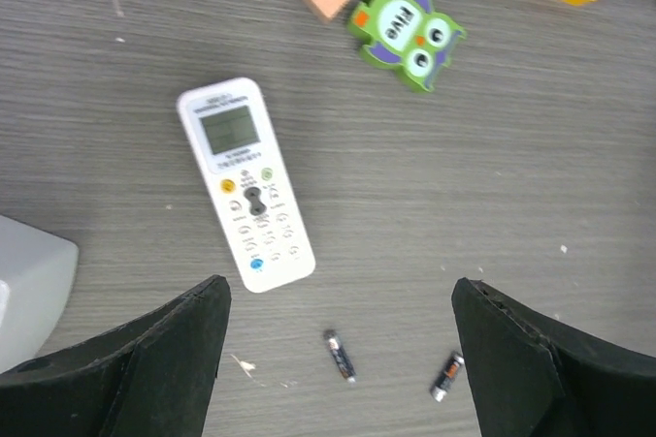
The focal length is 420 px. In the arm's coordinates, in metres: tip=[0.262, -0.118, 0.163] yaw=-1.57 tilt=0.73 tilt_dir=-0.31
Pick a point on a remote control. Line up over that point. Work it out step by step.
Remote control: at (221, 109)
Spot straight below the gripper: (299, 226)
Gap right in the picture ~ -0.045 m
Gap up in the picture ~ 0.073 m
Picture right, in the arm's axes = (cos(yaw), sin(yaw)) = (cos(-1.57), sin(-1.57)) = (0.001, -1.000)
Picture up, in the arm's axes = (-sin(yaw), cos(yaw)) = (1.000, 0.001)
Move = gap right * picture right + gap up * picture up = -0.045 * (0.001, -1.000) + 0.073 * (1.000, 0.001) = (0.073, 0.045) m
New position = tip + move = (0.262, -0.118) + (0.073, 0.045) = (0.335, -0.073) m
Length of the move = sqrt(0.073**2 + 0.045**2) = 0.086 m
Lined up before moving (within 0.02 m)? 0.086 >= 0.02, so no
